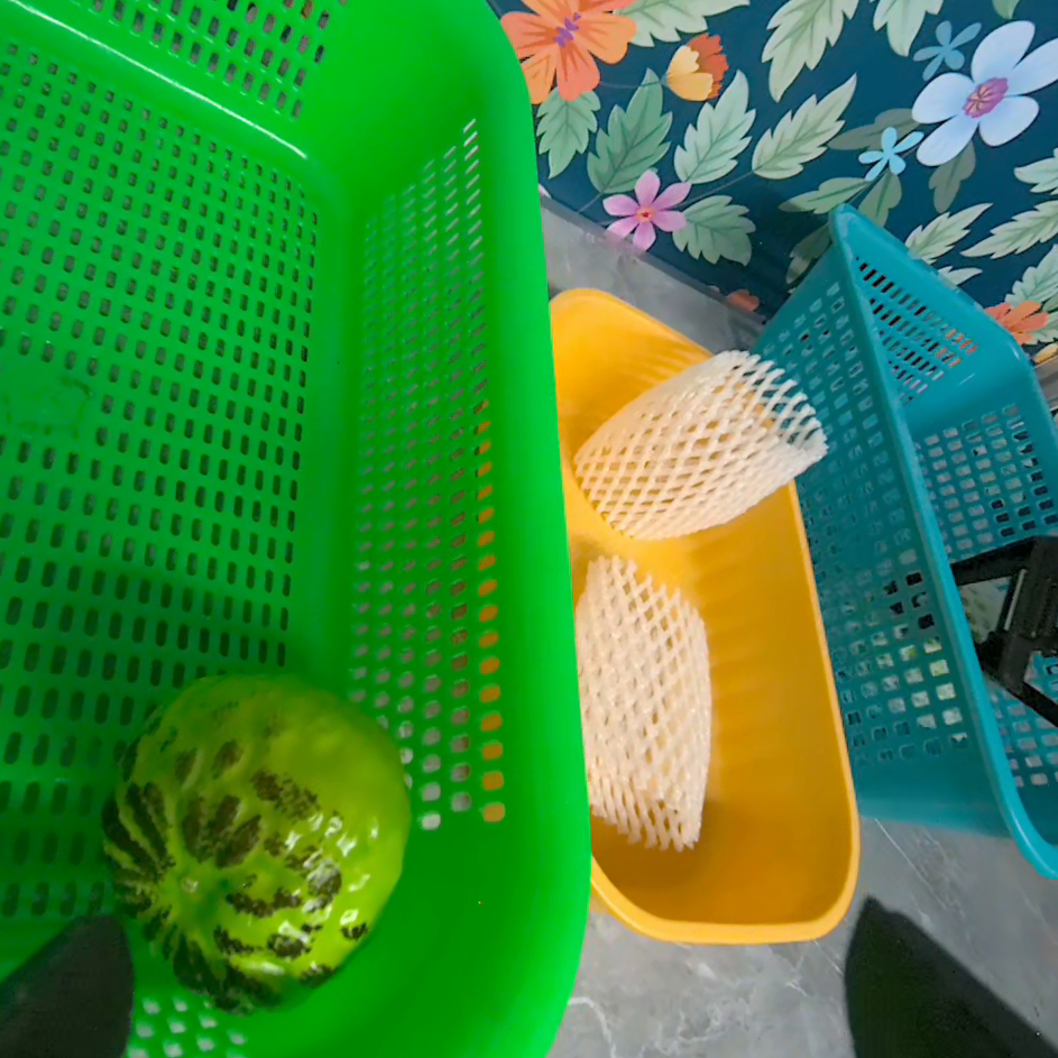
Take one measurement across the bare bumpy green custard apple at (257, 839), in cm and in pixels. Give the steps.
Real span ≈ 6.7 cm
Edge pixels: (131, 759), (378, 916)
Span in the image = √((378 - 131)² + (916 - 759)²) = 293 px
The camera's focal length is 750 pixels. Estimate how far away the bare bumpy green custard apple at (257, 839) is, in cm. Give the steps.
Distance from the camera = focal length · real span / span in the image = 750 · 6.7 / 293 = 17.2 cm
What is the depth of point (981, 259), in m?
0.573
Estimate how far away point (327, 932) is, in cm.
16.9
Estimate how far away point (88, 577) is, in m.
0.228
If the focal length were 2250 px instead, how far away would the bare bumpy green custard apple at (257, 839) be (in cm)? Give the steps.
Distance from the camera = focal length · real span / span in the image = 2250 · 6.7 / 293 = 51.5 cm
